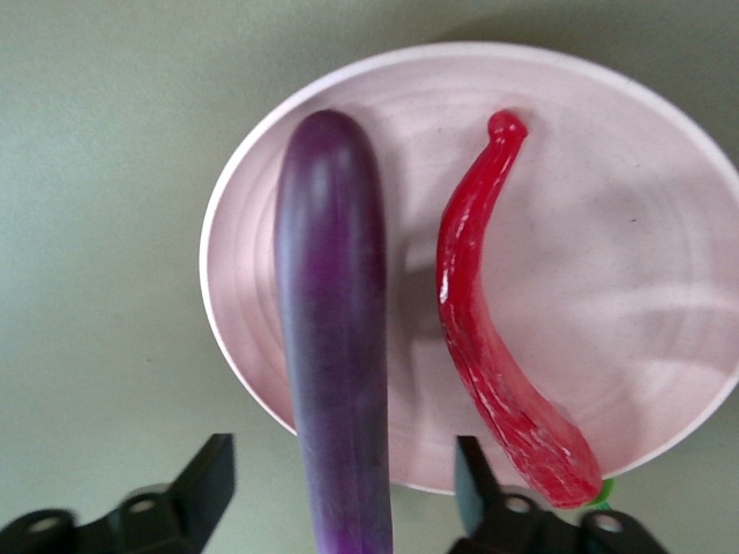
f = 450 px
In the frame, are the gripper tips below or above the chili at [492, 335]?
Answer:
below
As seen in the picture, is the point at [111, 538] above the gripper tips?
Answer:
no
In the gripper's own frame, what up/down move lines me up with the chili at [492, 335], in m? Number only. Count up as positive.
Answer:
0.041
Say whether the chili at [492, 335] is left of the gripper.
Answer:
no
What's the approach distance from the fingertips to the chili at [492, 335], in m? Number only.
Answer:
0.012
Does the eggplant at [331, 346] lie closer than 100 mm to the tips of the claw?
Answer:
yes
